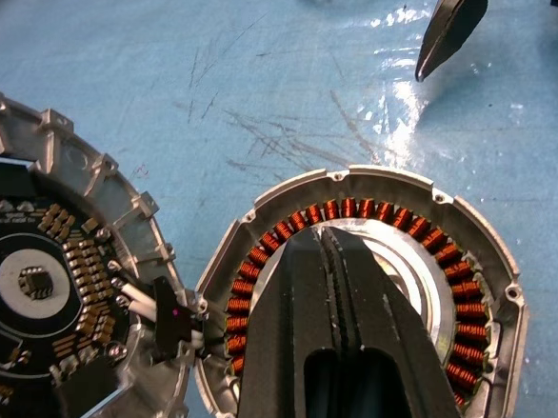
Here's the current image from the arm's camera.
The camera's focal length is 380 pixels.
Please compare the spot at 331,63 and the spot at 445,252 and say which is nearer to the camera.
spot at 445,252
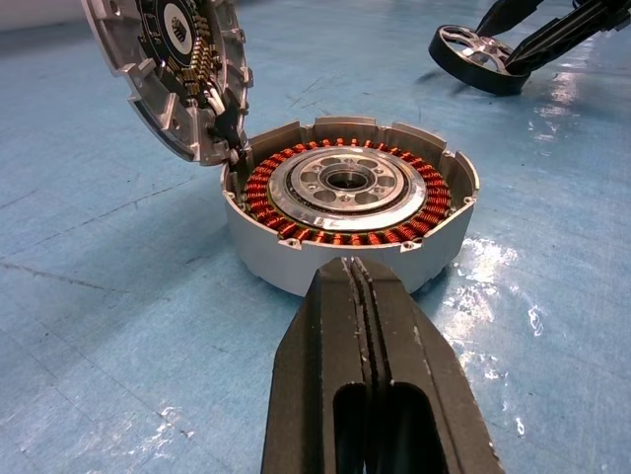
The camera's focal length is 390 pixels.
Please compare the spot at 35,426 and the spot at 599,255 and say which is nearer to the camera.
spot at 35,426
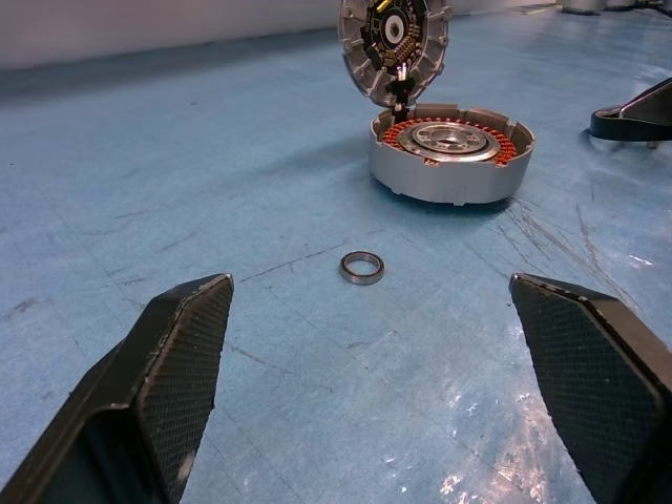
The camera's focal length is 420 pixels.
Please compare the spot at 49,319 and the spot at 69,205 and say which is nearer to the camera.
spot at 49,319
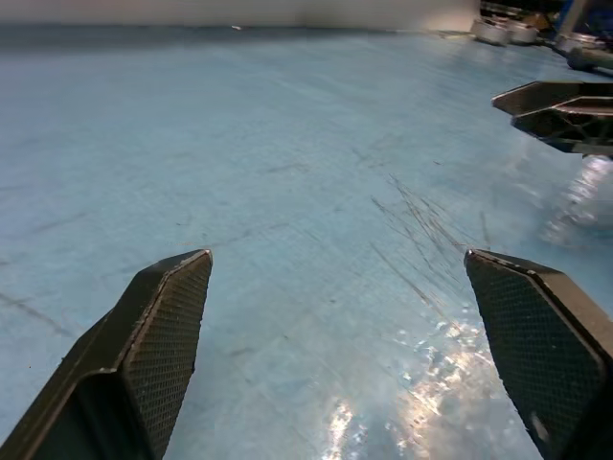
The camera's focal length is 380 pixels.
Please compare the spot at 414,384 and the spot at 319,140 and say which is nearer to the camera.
spot at 414,384
